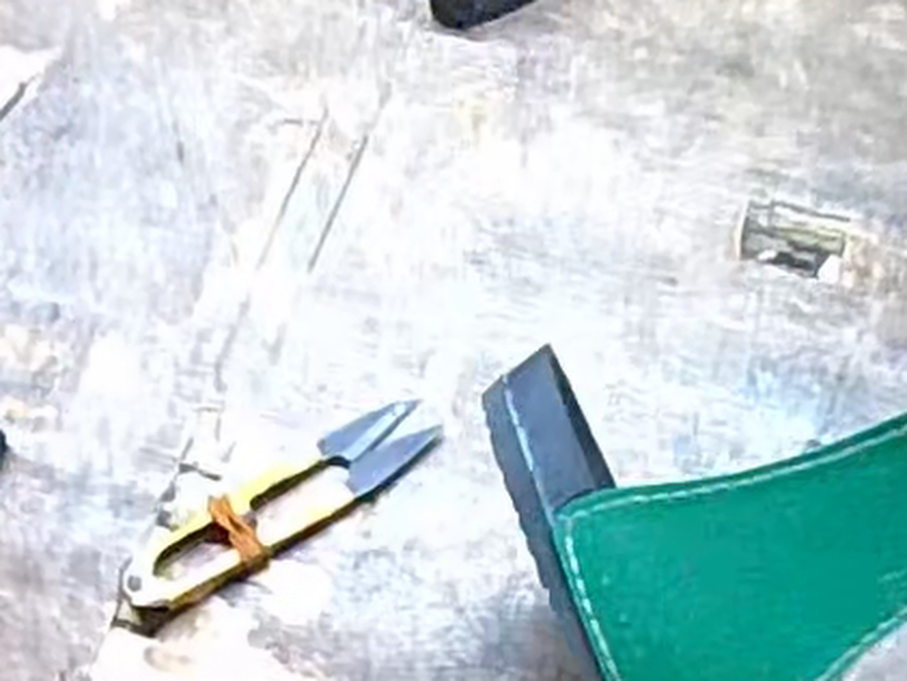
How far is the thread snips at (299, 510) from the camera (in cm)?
37.2
